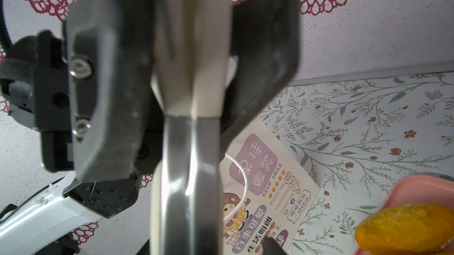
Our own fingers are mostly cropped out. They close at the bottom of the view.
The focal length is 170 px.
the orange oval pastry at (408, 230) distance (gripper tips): 12.0 inches.
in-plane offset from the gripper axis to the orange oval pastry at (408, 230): 10.5 inches to the right, 4.4 inches down.
